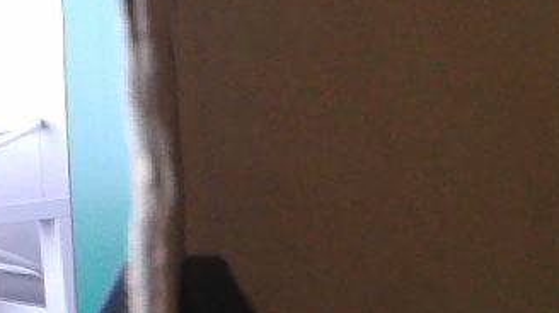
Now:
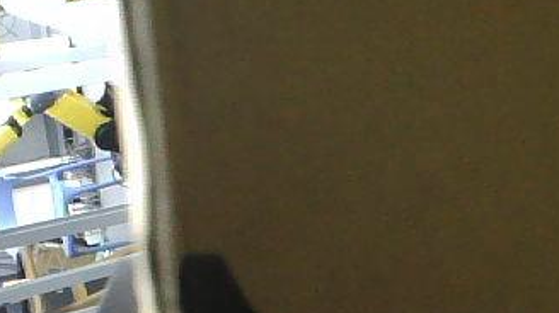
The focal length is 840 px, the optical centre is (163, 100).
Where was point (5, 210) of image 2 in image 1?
out of view
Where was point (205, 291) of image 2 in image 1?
on the gripper
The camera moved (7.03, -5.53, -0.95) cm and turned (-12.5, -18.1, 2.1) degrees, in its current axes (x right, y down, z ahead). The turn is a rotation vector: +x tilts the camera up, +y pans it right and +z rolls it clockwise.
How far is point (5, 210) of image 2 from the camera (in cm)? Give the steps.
Match in image 1: out of view, so can't triangulate
Depth ~ 507.9 cm
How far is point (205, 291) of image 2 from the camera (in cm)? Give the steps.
Match in image 1: it moves with the camera, so can't triangulate
Depth ~ 10.3 cm
